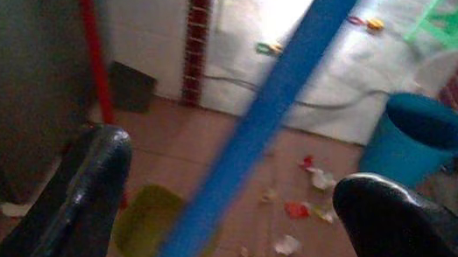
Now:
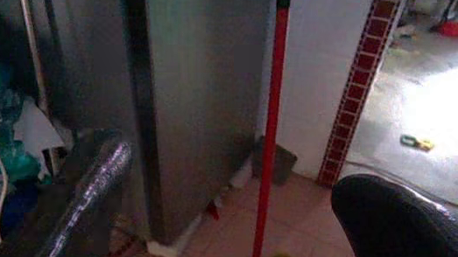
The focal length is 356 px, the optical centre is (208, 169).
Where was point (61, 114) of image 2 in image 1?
out of view
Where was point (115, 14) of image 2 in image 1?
out of view
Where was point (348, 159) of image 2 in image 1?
[208, 74]
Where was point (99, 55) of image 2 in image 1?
out of view
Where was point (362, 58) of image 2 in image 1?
out of view
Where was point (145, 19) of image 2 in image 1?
out of view
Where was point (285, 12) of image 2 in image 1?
out of view
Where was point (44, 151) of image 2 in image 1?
out of view
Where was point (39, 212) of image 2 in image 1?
on the gripper
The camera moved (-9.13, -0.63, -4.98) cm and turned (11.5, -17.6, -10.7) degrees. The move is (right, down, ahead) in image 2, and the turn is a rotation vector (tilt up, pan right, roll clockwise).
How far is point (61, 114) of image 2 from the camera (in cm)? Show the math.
In image 1: out of view, so can't triangulate
Depth ~ 91.8 cm
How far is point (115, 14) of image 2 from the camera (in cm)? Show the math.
In image 1: out of view, so can't triangulate
Depth ~ 65.5 cm
